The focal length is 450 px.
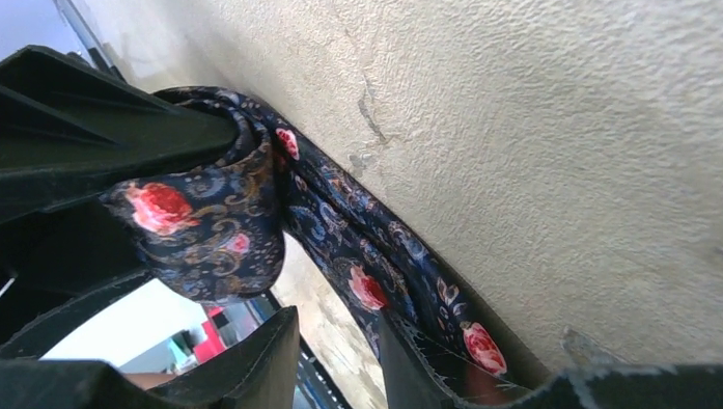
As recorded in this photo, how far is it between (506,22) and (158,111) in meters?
0.130

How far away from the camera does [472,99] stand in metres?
0.077

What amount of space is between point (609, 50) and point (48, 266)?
0.630 feet

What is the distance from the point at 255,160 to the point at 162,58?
0.165 m

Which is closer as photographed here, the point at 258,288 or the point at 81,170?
the point at 81,170

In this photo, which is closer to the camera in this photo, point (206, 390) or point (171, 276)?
point (206, 390)

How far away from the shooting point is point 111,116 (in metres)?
0.151

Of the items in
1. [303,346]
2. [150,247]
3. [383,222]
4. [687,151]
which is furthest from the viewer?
[303,346]

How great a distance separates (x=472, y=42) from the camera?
71 mm

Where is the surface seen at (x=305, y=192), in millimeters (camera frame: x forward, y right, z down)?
(151, -19, -4)

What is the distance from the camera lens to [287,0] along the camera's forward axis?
0.111 meters

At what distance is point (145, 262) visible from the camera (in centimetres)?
15.5

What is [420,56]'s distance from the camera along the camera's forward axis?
0.269 feet

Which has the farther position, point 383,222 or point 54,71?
point 54,71

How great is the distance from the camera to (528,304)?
0.303 ft

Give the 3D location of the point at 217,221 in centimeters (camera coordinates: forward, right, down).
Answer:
(14.5, -4.7, 0.6)

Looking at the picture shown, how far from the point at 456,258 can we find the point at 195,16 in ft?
0.471

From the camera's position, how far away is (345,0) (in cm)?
9.2

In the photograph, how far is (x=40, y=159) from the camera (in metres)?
0.134

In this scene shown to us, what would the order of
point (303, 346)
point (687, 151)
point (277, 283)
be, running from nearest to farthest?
point (687, 151) < point (277, 283) < point (303, 346)

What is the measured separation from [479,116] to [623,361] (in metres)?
0.049

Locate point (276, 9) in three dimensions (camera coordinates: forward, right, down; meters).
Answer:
(0.118, -0.023, -0.051)

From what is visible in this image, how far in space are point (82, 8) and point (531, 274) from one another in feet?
1.905
